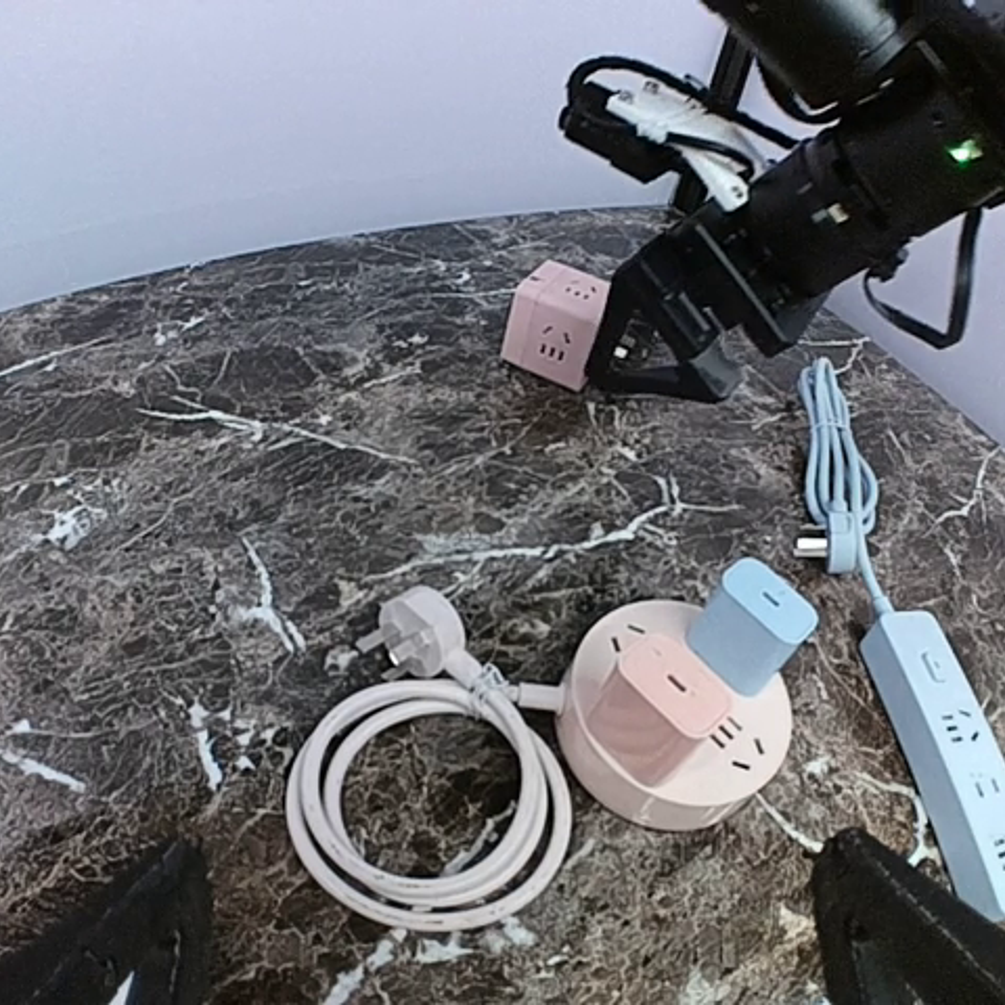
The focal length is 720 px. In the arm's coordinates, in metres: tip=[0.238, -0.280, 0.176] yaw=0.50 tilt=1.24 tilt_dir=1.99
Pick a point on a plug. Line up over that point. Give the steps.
Plug: pixel (423, 637)
Where the gripper would land: below the image
Gap right in the image ≈ -0.008 m
Gap up in the image ≈ 0.140 m
Image right, in the arm's axes = (cos(yaw), sin(yaw)) = (cos(0.50), sin(0.50)) = (0.878, 0.479)
Image up, in the arm's axes = (-sin(yaw), cos(yaw)) = (-0.479, 0.878)
Move = gap right × image right + gap up × image up = -0.008 × (0.878, 0.479) + 0.140 × (-0.479, 0.878) = (-0.074, 0.119) m
Target = tip + move = (0.238, -0.280) + (-0.074, 0.119) = (0.164, -0.161) m
Distance to move = √((-0.074)² + 0.119²) = 0.140 m
Lined up before moving (within 0.02 m)? 0.140 ≥ 0.02, so no
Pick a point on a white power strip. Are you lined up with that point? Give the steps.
White power strip: pixel (972, 800)
Where the gripper would land: below the image
Gap right in the image ≈ 0.248 m
Gap up in the image ≈ 0.068 m
Image right, in the arm's axes = (cos(yaw), sin(yaw)) = (cos(0.50), sin(0.50)) = (0.878, 0.479)
Image up, in the arm's axes = (-sin(yaw), cos(yaw)) = (-0.479, 0.878)
Move = gap right × image right + gap up × image up = 0.248 × (0.878, 0.479) + 0.068 × (-0.479, 0.878) = (0.185, 0.178) m
Target = tip + move = (0.238, -0.280) + (0.185, 0.178) = (0.423, -0.102) m
Distance to move = √(0.185² + 0.178²) = 0.257 m
Lined up (within 0.02 m)? 0.257 ≥ 0.02, so no
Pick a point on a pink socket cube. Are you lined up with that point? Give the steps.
Pink socket cube: pixel (557, 302)
Where the gripper would land: below the image
Gap right in the image ≈ 0.054 m
Gap up in the image ≈ 0.376 m
Image right, in the arm's axes = (cos(yaw), sin(yaw)) = (cos(0.50), sin(0.50)) = (0.878, 0.479)
Image up, in the arm's axes = (-sin(yaw), cos(yaw)) = (-0.479, 0.878)
Move = gap right × image right + gap up × image up = 0.054 × (0.878, 0.479) + 0.376 × (-0.479, 0.878) = (-0.133, 0.356) m
Target = tip + move = (0.238, -0.280) + (-0.133, 0.356) = (0.105, 0.076) m
Distance to move = √((-0.133)² + 0.356²) = 0.380 m
Lined up (within 0.02 m)? 0.380 ≥ 0.02, so no
